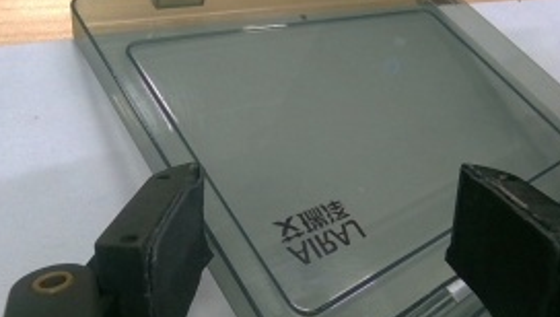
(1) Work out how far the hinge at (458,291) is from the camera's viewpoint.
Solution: The hinge at (458,291) sits 3.9 inches from the camera.
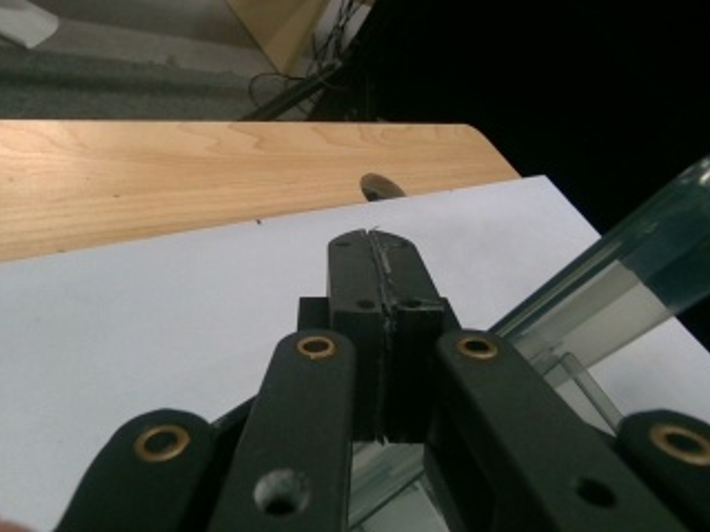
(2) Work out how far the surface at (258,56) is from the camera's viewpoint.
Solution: The surface at (258,56) sits 73.8 inches from the camera.
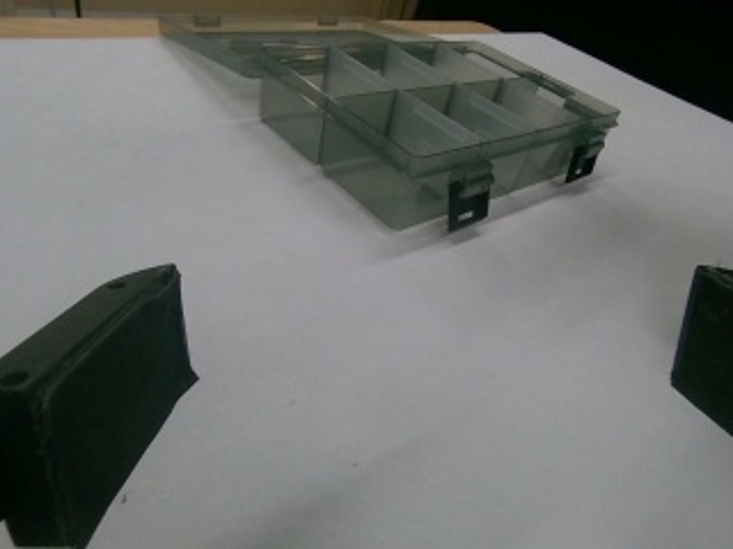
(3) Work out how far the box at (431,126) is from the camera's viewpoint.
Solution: The box at (431,126) sits 10.2 inches from the camera.
